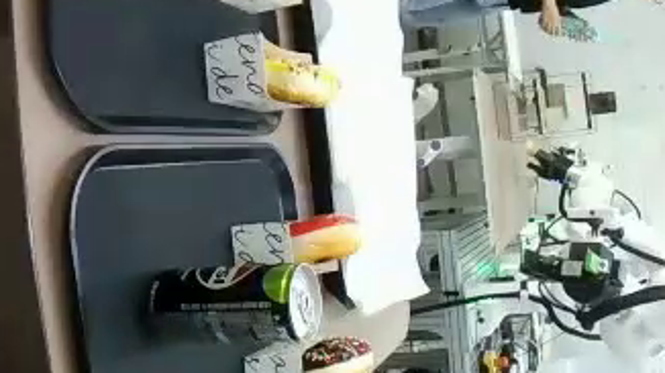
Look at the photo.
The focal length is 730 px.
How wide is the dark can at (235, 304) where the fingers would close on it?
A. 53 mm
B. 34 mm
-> A. 53 mm
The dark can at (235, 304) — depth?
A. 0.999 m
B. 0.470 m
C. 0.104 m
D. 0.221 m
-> B. 0.470 m
